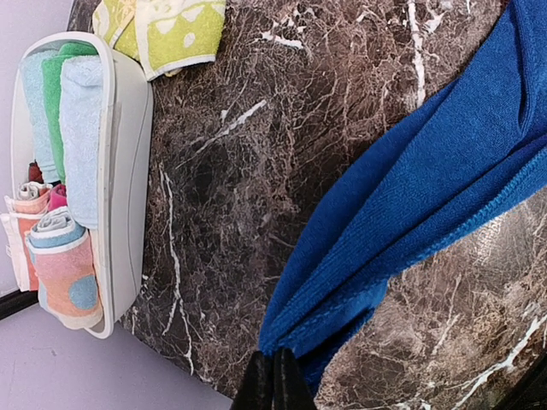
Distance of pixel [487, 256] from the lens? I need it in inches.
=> 7.0 in
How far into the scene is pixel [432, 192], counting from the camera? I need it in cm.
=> 17.2 cm
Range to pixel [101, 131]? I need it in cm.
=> 20.9 cm
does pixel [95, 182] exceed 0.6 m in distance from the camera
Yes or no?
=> no
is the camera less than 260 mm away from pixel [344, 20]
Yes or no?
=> yes
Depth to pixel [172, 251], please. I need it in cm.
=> 31.4 cm
